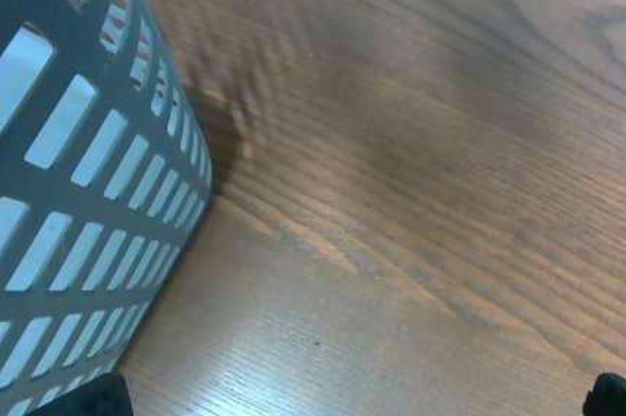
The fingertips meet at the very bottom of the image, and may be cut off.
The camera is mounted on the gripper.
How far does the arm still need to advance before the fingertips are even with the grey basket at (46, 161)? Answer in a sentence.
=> To be level with the grey basket at (46, 161), the gripper must still advance 4.9 cm.
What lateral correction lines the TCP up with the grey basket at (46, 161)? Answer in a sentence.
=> Lining my fingers up with the grey basket at (46, 161) takes a sideways move of 8.0 cm left.
